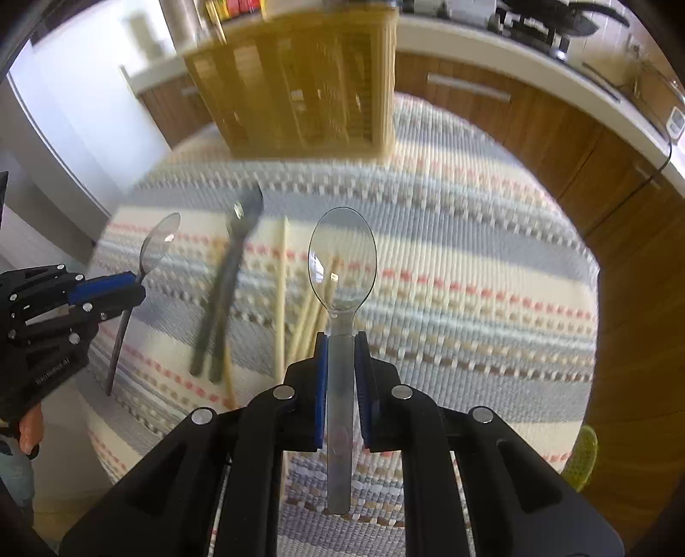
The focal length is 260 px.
distance the surface at [513, 271] to the surface at [427, 228] (inches) ... 3
nearer item, the surface at [363, 67] vs the surface at [214, 171] ... surface at [363, 67]
distance from camera to the surface at [513, 271] (inches) ... 7
the surface at [543, 384] to the surface at [184, 311] straight line (inches) ... 12
